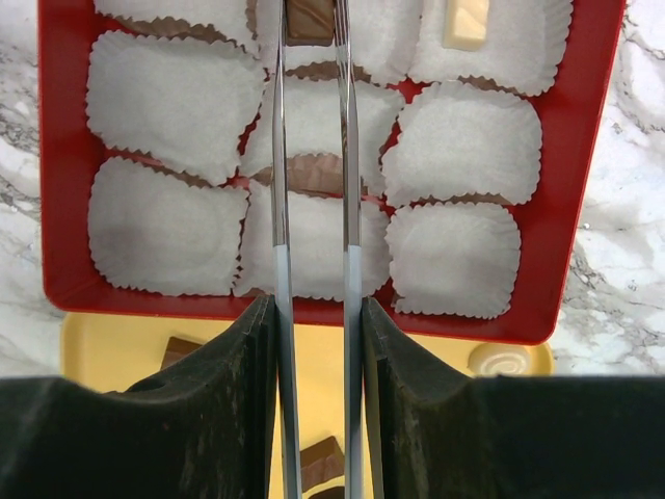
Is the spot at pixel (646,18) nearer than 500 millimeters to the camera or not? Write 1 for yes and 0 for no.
1

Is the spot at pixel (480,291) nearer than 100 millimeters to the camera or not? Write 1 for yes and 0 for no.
0

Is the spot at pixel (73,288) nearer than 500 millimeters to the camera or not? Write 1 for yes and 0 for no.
1

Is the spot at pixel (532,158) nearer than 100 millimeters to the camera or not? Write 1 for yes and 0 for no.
0

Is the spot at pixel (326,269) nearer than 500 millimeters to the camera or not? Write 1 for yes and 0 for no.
1

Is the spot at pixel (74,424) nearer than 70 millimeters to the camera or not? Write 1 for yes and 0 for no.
1

